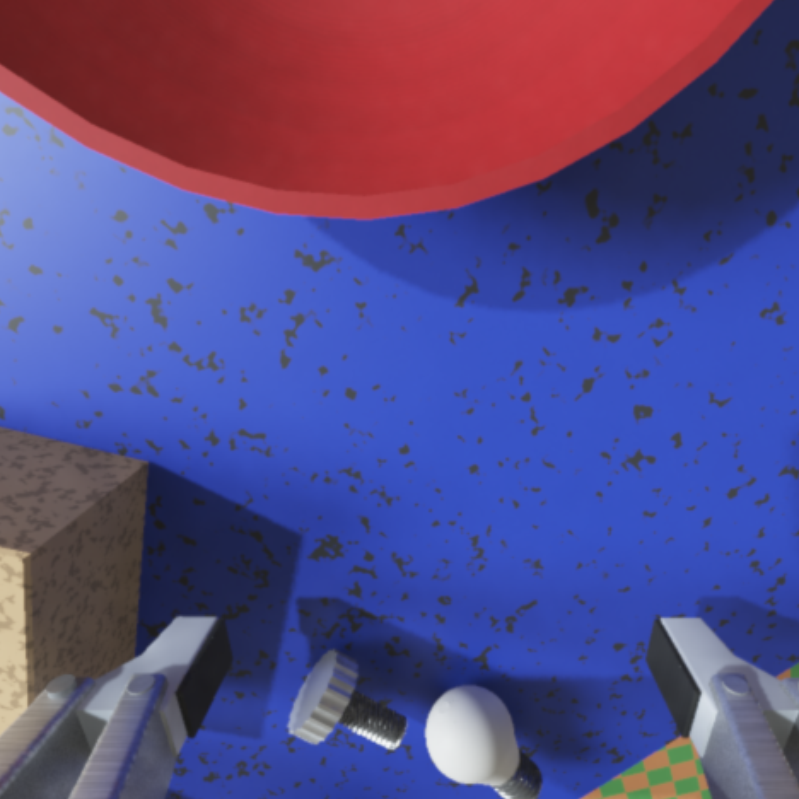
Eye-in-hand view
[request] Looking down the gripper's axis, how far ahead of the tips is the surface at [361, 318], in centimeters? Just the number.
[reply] 3
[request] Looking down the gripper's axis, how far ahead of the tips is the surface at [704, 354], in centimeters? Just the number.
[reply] 3
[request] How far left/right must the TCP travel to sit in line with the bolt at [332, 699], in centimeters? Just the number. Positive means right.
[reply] -3
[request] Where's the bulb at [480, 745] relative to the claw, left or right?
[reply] right
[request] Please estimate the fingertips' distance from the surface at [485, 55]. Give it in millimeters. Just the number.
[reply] 116
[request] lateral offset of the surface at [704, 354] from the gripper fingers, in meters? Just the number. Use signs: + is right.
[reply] +0.06
